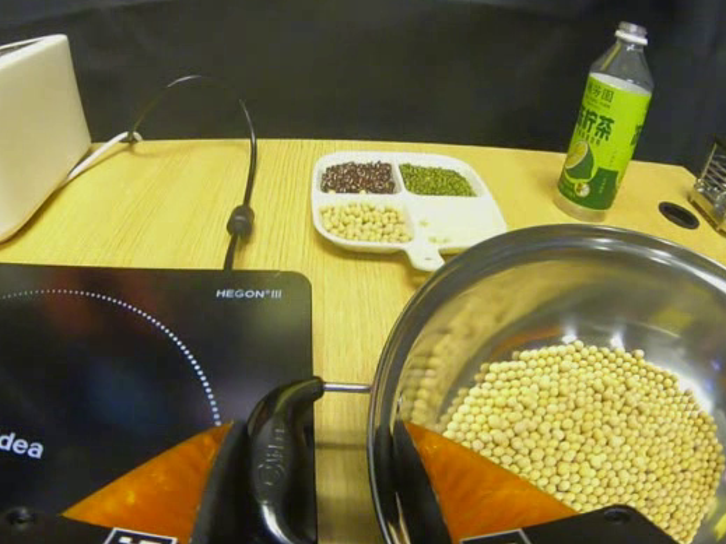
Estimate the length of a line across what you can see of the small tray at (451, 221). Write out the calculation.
Real span ≈ 15.3 cm
Opposite edges: (311, 207), (501, 215)
Span in the image = sqrt((501 - 311)^2 + (215 - 207)^2) = 190 px
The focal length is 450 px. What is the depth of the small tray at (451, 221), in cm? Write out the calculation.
Distance from the camera = focal length * real span / span in the image = 450 * 15.3 / 190 = 36.2 cm
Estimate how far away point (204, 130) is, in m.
0.565
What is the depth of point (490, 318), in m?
0.210
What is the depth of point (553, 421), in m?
0.183
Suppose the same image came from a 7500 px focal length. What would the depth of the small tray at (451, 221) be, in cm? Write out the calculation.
Distance from the camera = focal length * real span / span in the image = 7500 * 15.3 / 190 = 603.9 cm
